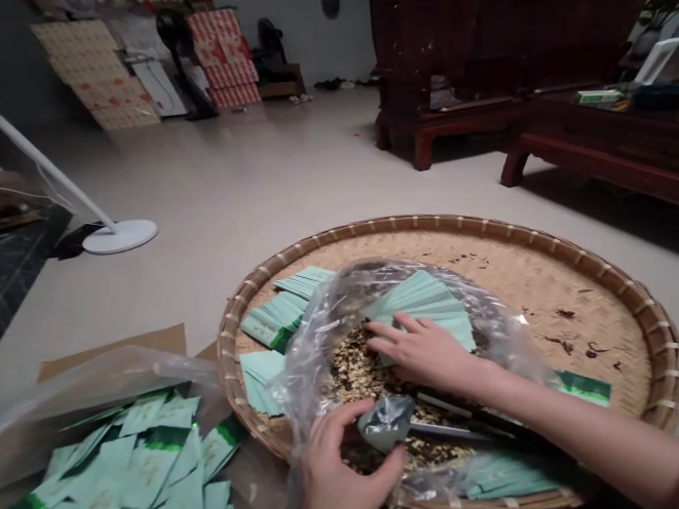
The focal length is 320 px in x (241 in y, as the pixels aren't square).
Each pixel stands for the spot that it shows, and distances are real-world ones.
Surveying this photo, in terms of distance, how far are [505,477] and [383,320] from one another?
0.244 metres

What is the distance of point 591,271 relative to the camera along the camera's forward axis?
55.6 cm

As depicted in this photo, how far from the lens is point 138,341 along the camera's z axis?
0.682 m

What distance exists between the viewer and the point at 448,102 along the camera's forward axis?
1838 mm

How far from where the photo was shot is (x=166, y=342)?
0.687m

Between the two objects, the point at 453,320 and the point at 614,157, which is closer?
the point at 453,320

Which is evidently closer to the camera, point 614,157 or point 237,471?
point 237,471

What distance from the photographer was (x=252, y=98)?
4.491 meters

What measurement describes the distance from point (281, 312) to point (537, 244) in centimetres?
54.1

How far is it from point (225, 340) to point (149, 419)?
0.785ft

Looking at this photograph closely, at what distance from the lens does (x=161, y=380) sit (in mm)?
554

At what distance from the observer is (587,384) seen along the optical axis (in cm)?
40.5

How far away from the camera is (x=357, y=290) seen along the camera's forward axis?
0.455 m

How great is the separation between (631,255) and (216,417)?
2.003 m

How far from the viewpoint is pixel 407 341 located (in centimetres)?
36.4

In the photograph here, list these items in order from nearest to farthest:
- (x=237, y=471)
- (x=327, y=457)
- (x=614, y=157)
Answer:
(x=327, y=457)
(x=237, y=471)
(x=614, y=157)

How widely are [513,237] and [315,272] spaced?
1.446 ft

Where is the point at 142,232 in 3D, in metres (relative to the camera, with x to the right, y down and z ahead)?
(-1.030, -0.150, 1.760)

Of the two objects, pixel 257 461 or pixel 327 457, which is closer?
pixel 327 457

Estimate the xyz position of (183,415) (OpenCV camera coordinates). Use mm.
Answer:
(-257, 353, 521)

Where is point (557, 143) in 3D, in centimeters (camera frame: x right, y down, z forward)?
(94.9, -63.7, 138.1)

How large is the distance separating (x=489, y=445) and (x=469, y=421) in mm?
33

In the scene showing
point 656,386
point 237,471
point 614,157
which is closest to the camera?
point 656,386
